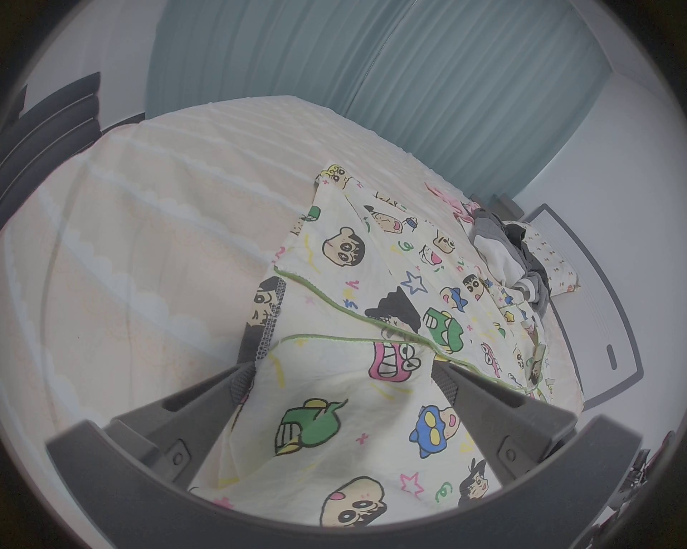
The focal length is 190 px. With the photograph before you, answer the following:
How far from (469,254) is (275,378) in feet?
1.427

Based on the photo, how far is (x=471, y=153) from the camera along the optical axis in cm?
111.7

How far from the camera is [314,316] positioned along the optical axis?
121 millimetres

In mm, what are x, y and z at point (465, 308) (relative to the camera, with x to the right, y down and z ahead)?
(156, 44, 208)

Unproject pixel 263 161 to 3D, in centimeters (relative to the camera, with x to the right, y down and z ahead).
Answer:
(-10.7, -15.5, 21.7)

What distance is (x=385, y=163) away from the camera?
0.483 metres

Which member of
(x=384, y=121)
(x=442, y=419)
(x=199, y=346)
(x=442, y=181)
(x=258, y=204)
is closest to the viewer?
(x=199, y=346)

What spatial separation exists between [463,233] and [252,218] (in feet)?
1.689

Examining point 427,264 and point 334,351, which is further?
point 427,264

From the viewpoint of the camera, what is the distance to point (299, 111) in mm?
506

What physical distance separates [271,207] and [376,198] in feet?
0.570

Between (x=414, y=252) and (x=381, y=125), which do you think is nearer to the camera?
(x=414, y=252)

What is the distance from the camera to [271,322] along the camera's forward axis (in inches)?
4.13

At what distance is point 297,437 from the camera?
0.226 ft

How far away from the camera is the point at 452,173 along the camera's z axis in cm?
127.1

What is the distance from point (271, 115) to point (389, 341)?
57.3 cm

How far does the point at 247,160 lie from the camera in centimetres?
20.2

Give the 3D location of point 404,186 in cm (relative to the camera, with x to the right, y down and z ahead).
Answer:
(14.9, -21.6, 41.5)

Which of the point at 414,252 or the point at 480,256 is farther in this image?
the point at 480,256

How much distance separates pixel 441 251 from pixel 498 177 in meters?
1.797

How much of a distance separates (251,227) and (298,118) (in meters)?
0.515

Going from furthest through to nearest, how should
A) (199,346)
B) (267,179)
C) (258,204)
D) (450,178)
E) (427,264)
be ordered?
1. (450,178)
2. (427,264)
3. (267,179)
4. (258,204)
5. (199,346)

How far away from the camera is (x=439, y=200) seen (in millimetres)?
536
